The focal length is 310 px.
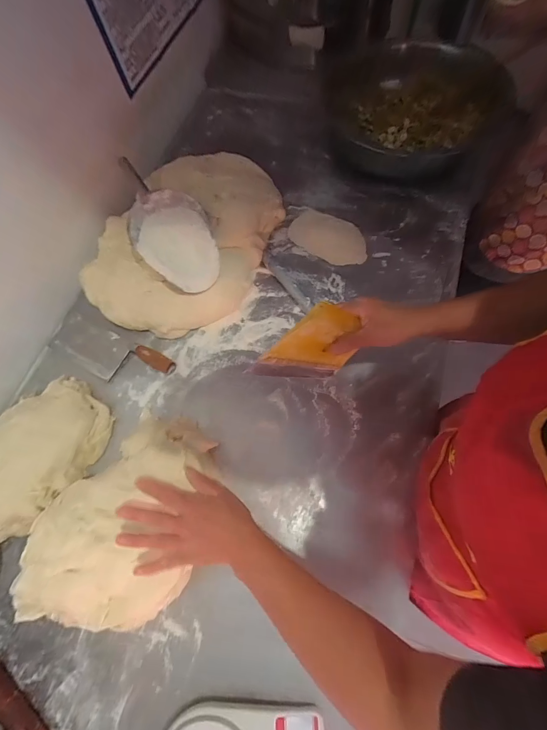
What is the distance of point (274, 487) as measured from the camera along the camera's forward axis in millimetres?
539

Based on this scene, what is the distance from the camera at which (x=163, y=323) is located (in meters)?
0.61

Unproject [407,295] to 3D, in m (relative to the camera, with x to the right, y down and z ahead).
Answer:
(0.278, -0.144, 0.653)

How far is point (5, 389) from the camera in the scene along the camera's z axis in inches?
34.02

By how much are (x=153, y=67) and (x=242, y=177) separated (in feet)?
1.16

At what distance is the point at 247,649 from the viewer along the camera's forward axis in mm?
468

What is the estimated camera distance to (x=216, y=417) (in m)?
0.58

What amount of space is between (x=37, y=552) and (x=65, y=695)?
23.8 centimetres

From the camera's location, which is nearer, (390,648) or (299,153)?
(390,648)

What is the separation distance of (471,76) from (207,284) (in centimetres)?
86.3

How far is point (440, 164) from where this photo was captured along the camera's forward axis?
68.4cm

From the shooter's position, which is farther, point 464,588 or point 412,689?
point 464,588

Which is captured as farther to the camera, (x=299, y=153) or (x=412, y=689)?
(x=299, y=153)

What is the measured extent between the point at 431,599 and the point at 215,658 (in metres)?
0.34

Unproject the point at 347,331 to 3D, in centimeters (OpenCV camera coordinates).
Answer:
(9.4, -4.2, 39.7)

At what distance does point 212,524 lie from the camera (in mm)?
383

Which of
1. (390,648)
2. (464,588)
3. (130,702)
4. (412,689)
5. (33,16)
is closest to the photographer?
(412,689)

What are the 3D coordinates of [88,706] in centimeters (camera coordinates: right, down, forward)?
(-26.7, 49.0, 45.1)

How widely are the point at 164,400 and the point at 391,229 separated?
2.013 ft

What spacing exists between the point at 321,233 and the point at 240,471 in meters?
0.55

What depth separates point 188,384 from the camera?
0.61 metres

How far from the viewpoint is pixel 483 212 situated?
90.0 centimetres

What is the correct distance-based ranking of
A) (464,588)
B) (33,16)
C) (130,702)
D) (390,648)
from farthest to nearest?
(33,16) → (130,702) → (464,588) → (390,648)
